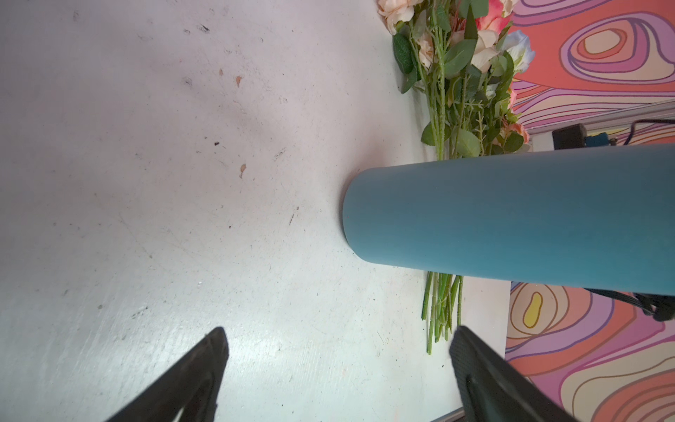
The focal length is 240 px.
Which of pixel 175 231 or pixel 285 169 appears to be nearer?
pixel 175 231

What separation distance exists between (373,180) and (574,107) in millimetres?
803

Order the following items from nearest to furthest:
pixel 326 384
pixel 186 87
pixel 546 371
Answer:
1. pixel 186 87
2. pixel 326 384
3. pixel 546 371

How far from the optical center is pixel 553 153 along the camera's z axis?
0.143m

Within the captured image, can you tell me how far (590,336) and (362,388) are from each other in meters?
0.653

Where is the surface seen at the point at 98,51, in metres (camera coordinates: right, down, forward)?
(-0.134, -0.081, 0.131)

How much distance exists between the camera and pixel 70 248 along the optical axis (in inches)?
4.91

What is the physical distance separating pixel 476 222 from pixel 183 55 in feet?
0.720

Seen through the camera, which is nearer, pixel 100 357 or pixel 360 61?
pixel 100 357

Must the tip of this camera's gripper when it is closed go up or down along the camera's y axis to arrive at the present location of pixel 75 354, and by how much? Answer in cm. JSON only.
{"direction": "down", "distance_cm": 2.3}

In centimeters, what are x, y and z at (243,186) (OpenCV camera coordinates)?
(-7.3, -1.5, 18.3)

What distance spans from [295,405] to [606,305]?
763 mm

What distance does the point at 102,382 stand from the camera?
0.132m

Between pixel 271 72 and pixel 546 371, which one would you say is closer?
pixel 271 72

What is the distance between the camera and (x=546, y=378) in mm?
594

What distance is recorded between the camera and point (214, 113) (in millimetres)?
170

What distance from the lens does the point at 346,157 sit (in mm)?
254

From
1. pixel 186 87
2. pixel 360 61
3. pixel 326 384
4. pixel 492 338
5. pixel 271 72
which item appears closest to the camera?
pixel 186 87

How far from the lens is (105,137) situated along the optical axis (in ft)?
0.437

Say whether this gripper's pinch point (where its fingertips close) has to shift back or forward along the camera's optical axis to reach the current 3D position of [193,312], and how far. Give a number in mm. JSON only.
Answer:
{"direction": "forward", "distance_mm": 66}

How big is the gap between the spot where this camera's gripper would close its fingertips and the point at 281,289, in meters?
0.120

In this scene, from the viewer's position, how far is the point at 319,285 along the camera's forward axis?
0.230 m

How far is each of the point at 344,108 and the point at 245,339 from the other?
0.727 feet

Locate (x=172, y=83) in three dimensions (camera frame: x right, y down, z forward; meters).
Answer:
(-0.108, -0.075, 0.153)

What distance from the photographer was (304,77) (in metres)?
0.220

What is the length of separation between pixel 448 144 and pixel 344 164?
0.651 ft

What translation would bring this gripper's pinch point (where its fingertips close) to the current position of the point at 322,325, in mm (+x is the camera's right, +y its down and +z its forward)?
(-16, 59, 137)
